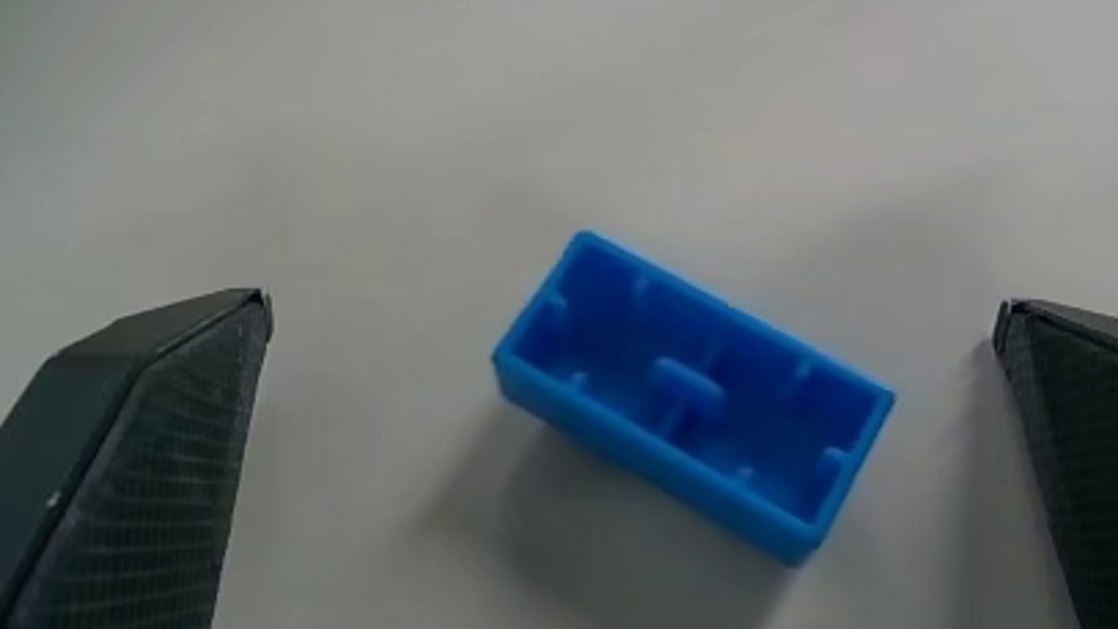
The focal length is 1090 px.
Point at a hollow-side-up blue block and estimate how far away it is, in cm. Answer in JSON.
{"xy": [737, 416], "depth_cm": 9.8}
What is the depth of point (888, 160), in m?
0.112
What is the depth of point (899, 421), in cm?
10.3
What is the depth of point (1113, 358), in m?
0.084
